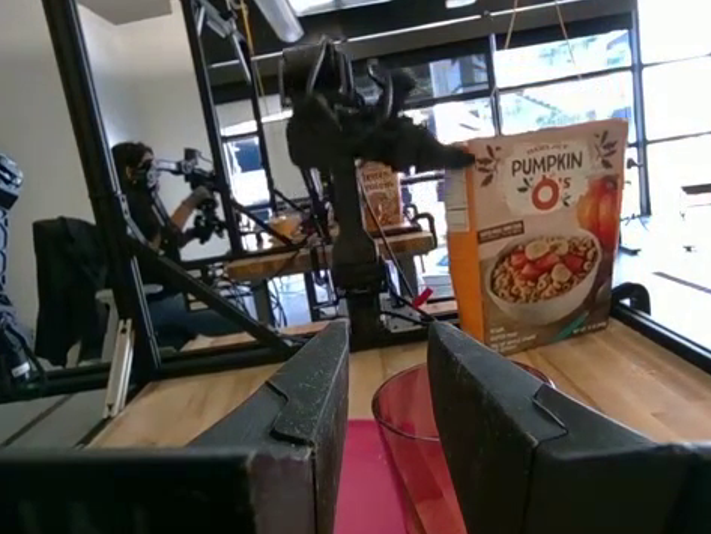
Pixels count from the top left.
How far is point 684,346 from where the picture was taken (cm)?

~57.3 cm

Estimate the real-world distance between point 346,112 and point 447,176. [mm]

~155 mm

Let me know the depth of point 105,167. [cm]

~73.4 cm

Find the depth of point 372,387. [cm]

~63.5 cm

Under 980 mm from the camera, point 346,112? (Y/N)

Y

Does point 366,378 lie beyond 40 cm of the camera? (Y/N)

Y

